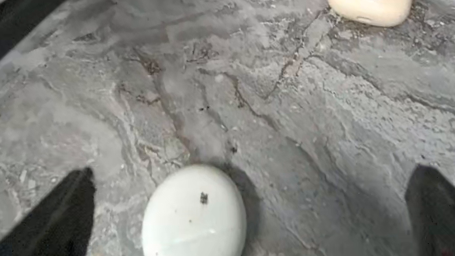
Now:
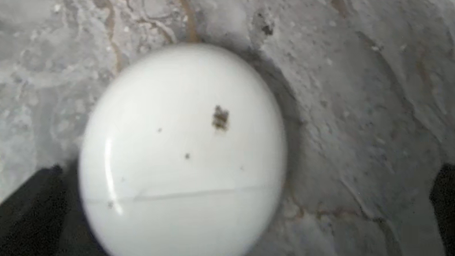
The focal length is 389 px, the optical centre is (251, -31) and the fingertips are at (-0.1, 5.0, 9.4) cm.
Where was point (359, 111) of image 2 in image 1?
[292, 184]
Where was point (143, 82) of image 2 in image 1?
[165, 190]
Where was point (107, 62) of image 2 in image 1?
[150, 189]
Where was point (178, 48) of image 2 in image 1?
[182, 169]
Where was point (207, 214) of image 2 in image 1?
[203, 248]
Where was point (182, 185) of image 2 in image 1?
[188, 235]
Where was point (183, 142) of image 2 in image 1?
[187, 214]
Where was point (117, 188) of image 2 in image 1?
[158, 245]
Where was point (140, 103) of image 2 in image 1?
[164, 200]
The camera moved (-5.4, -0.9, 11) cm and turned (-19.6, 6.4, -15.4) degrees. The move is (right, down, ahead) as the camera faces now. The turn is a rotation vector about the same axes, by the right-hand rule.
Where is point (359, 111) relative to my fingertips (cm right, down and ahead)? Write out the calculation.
Same point in image 1: (292, 184)
Lens distortion: small
Without the rotation = (292, 184) rotated by (19.6, -6.4, 15.4) degrees = (211, 32)
Shift in x = 211 - 359 = -148 px
Pixels from centre = 211 - 251 = -40 px
Depth = (focal length * move right - pixels from centre * move ahead) / shift = (389 * (-5.4) - (-40) * 11) / (-148) = (-2100.6 - (-440)) / (-148) = -1660.6 / (-148) = 11.2 cm
Right of the camera ~ 3.1 cm
Down from the camera ~ 3.8 cm
Offset = (right, down, depth) - fingertips = (3.1, 3.8, 11.2) - (-0.1, 5.0, 9.4) = (3.2, -1.2, 1.8) cm
If I closed now, would that point be between the fingertips? no
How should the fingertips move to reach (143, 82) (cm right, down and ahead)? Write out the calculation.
Same point in image 1: (165, 190)
Lens distortion: small, but non-square pixels can throw off triangulation
Depth ~ 9.2 cm
Right of the camera ~ -2.5 cm
Down from the camera ~ 2.5 cm
Offset = (right, down, depth) - fingertips = (-2.5, 2.5, 9.2) - (-0.1, 5.0, 9.4) = (-2.4, -2.5, -0.2) cm
If I closed now, would that point be between the fingertips? no
